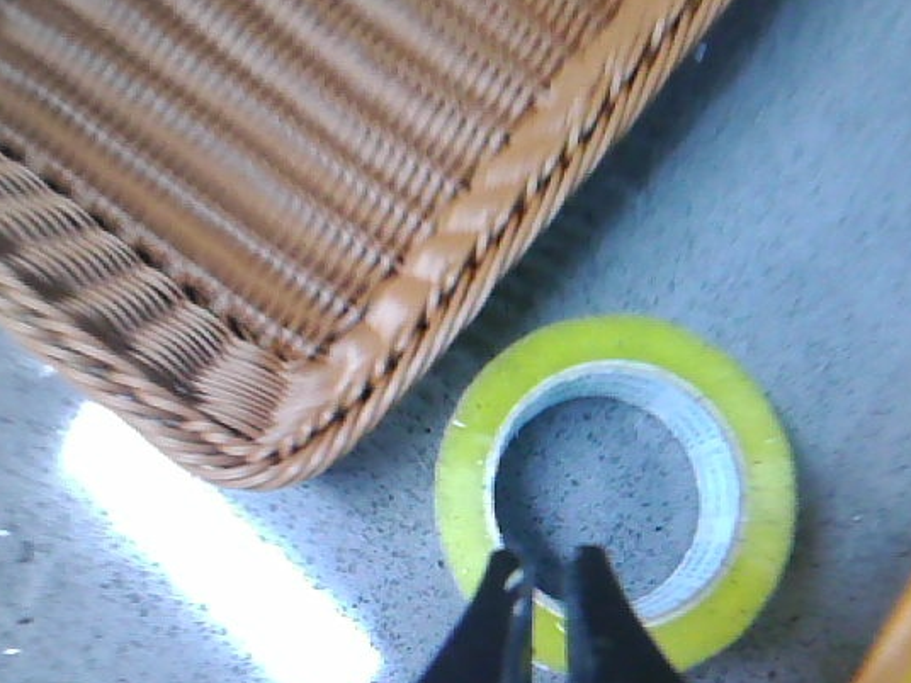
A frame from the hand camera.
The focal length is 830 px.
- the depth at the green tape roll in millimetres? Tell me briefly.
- Estimated at 256 millimeters.
